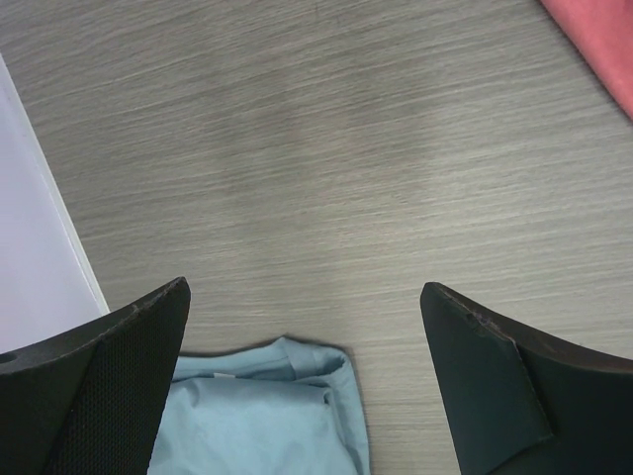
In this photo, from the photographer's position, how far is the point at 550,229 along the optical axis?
275 mm

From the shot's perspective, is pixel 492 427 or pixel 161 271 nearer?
pixel 492 427

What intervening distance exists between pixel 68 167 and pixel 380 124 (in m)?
0.274

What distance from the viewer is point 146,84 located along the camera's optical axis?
300 millimetres

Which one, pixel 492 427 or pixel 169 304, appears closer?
pixel 492 427

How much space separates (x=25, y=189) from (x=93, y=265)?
9.4cm

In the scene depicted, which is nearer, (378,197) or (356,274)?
(378,197)

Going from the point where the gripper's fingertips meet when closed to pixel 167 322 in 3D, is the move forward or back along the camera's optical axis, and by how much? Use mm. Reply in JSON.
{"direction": "back", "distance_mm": 25}

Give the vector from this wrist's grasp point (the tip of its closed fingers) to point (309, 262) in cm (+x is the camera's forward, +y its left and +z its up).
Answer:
(17.6, 0.4, -0.1)

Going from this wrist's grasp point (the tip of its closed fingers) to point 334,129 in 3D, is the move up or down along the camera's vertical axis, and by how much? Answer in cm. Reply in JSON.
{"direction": "up", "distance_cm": 9.9}

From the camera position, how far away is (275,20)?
265 millimetres

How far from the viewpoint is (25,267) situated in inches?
14.44

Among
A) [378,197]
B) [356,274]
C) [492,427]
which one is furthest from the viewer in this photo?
[356,274]

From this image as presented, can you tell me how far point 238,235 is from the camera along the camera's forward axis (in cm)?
33.0

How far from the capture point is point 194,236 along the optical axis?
33.9cm

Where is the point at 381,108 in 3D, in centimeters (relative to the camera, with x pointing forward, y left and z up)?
(27.1, -4.5, 9.2)

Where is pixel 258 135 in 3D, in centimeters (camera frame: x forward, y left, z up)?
(29.6, 4.5, 8.0)

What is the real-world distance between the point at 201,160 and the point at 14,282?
220 mm

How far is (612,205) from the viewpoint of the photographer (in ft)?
0.859

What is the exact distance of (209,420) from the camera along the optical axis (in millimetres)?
367

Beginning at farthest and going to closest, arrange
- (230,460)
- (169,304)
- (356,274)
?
(230,460) > (356,274) > (169,304)

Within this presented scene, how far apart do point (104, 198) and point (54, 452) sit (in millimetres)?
318

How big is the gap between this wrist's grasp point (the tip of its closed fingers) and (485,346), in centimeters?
7.0

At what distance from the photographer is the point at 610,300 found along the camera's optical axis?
0.284 metres

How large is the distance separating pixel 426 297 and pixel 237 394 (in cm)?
26.5

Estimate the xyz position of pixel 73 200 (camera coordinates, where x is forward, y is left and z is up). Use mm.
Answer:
(352, 223, 36)

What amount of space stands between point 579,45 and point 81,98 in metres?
0.360
